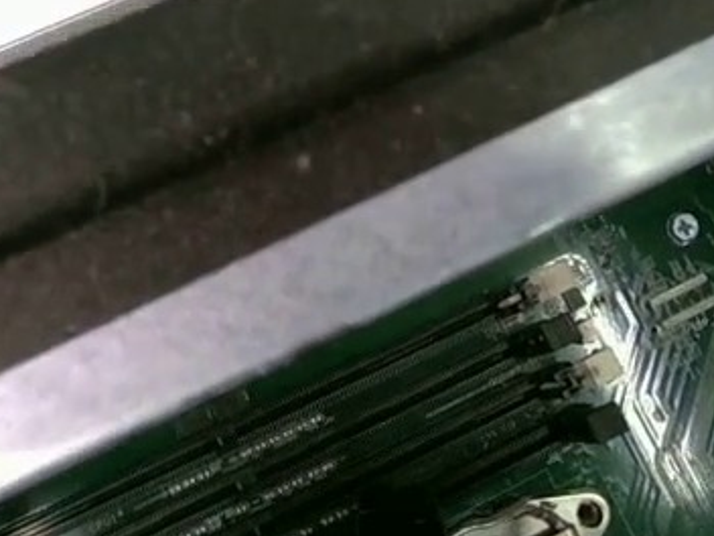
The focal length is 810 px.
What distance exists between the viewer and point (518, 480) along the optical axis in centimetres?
18.3

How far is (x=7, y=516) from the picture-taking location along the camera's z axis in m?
0.175

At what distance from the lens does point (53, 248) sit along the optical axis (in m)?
0.038

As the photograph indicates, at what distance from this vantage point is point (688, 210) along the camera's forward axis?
19.6 cm

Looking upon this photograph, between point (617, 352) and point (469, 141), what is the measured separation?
16.2 centimetres

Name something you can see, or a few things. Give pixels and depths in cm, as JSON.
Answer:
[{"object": "case wall", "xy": [305, 126], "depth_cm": 3.9}]

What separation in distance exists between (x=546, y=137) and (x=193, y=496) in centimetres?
15.6

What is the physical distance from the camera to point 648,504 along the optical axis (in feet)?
0.608

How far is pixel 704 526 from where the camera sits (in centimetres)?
18.5

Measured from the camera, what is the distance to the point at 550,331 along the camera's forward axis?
0.172 m

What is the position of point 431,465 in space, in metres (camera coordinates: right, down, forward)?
(0.016, 0.043, 0.182)

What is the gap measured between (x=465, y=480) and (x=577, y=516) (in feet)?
0.085

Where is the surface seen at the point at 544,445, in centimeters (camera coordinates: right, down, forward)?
(4.2, 3.9, 18.3)

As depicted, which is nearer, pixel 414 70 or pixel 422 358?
pixel 414 70

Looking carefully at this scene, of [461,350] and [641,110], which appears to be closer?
[641,110]

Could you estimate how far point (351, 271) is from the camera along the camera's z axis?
0.127 ft

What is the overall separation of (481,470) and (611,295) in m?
0.051
